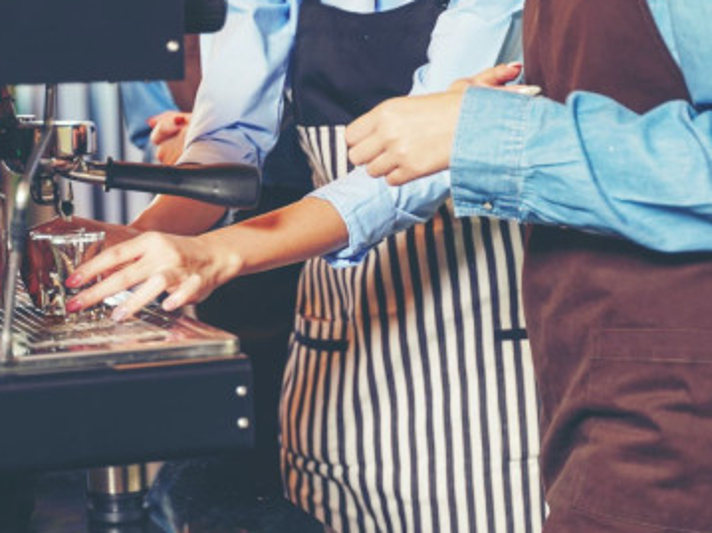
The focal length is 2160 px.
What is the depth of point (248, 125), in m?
2.346
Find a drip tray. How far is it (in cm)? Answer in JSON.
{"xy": [106, 339], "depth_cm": 162.4}
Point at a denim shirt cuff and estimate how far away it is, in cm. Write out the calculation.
Pixel: (490, 153)
Edges: (484, 214), (494, 90)
Size in pixels = √((494 - 484)² + (214 - 90)²) = 124 px
True size ≈ 9.9 cm
Distance from the camera = focal length × true size / size in pixels = 2160 × 9.9 / 124 = 172.5 cm
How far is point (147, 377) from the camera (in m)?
1.558
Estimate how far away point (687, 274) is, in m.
1.727
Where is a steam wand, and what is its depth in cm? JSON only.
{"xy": [22, 224], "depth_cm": 157.4}
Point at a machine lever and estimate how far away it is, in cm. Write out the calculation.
Pixel: (177, 181)
Edges: (66, 173), (260, 187)
Size in pixels = √((260 - 66)² + (187 - 173)²) = 195 px
True size ≈ 15.2 cm
Distance from the camera = focal length × true size / size in pixels = 2160 × 15.2 / 195 = 168.4 cm
